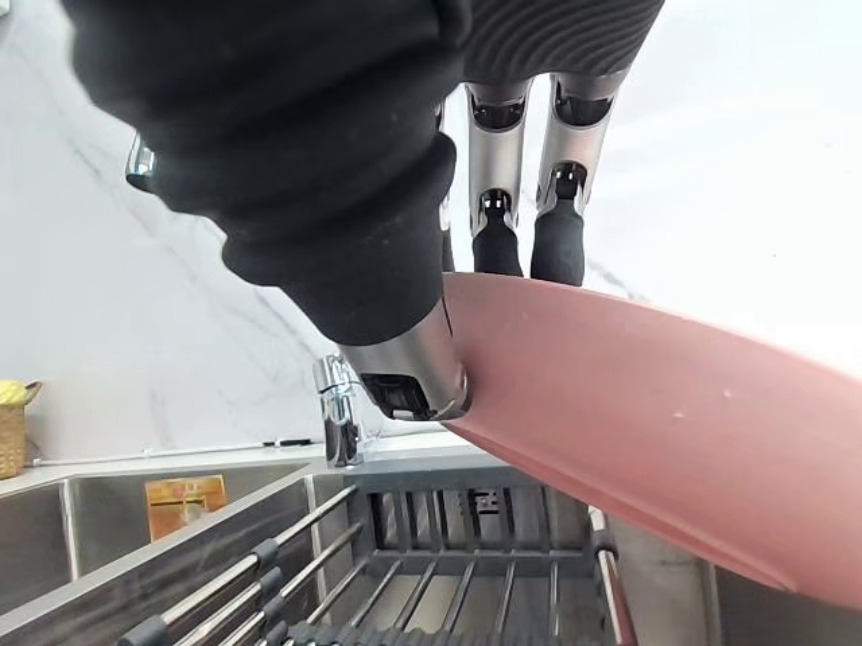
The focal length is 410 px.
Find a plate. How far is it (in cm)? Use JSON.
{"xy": [660, 425], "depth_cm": 8.7}
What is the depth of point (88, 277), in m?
0.63
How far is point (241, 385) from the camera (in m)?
0.57
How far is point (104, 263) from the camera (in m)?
0.62
